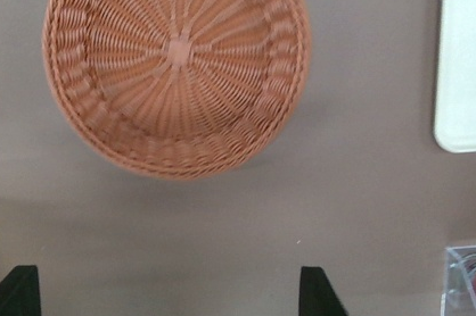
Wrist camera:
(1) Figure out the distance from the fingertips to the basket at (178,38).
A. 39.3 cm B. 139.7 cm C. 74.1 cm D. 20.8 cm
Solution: A
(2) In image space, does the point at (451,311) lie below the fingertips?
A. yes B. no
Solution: A
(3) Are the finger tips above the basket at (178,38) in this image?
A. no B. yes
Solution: A
